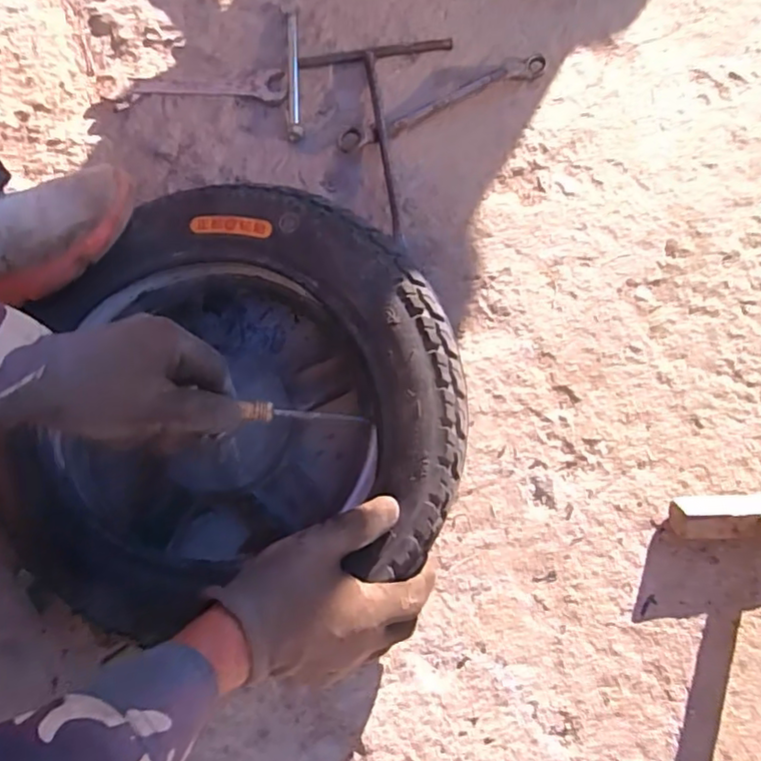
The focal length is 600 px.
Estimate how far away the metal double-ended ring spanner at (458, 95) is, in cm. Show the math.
Opposite edges: (337, 145), (545, 59)
True span parallel to the image plane ≈ 21.8 cm
Span in the image = √((545 - 337)² + (145 - 59)²) = 225 px
Depth = focal length × true span / span in the image = 600 × 21.8 / 225 = 58.1 cm
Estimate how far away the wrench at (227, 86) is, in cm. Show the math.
Opposite edges: (102, 93), (287, 93)
True span parallel to the image plane ≈ 18.4 cm
Span in the image = 287 - 102 = 185 px
Depth = focal length × true span / span in the image = 600 × 18.4 / 185 = 59.7 cm
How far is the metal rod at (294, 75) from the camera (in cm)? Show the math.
Opposite edges: (294, 9), (295, 141)
True span parallel to the image plane ≈ 13.0 cm
Span in the image = √((295 - 294)² + (141 - 9)²) = 132 px
Depth = focal length × true span / span in the image = 600 × 13.0 / 132 = 59.1 cm
